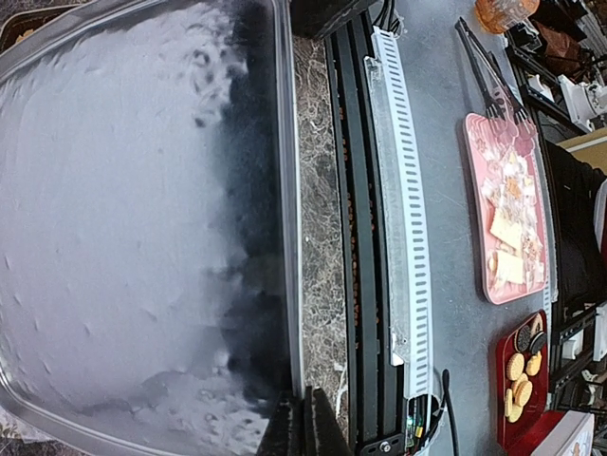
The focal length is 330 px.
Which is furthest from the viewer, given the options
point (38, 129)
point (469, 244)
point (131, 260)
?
point (469, 244)

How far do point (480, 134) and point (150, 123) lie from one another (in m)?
0.483

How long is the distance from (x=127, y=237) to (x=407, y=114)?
385 mm

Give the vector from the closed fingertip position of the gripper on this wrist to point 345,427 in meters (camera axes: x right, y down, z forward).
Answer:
(0.056, 0.175, 0.236)

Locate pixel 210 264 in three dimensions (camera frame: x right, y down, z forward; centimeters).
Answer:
(-4.7, 1.9, 17.4)

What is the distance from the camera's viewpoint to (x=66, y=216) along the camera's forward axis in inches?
7.38

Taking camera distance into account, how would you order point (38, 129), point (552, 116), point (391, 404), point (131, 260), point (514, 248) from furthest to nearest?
point (552, 116)
point (514, 248)
point (391, 404)
point (38, 129)
point (131, 260)

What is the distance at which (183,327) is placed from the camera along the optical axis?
169 mm

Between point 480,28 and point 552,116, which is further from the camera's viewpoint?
point 552,116

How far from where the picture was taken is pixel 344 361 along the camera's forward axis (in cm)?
33.9

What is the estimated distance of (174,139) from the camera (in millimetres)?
186

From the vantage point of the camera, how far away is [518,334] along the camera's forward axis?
1.436 ft

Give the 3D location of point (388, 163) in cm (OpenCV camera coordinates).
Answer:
(11.6, -8.1, 39.0)

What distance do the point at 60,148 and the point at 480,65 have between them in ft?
2.089

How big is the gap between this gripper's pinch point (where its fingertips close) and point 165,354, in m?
0.109

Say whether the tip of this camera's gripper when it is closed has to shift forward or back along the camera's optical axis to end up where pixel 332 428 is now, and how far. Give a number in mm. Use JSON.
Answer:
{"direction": "back", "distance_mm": 25}

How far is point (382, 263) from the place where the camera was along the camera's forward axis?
371 millimetres

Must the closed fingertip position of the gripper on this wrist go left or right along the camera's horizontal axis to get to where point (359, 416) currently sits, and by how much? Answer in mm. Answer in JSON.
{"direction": "right", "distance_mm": 74}

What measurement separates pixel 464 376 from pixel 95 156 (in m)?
0.509

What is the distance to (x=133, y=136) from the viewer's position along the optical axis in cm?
18.7

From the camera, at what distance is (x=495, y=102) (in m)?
0.451

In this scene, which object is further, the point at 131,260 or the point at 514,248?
the point at 514,248

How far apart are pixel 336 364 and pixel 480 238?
0.926 feet

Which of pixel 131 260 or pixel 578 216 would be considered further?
pixel 578 216

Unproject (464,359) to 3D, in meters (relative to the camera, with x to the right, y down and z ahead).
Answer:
(0.243, 0.187, 0.400)

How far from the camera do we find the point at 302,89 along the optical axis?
364mm

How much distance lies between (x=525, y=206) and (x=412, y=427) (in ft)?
1.373
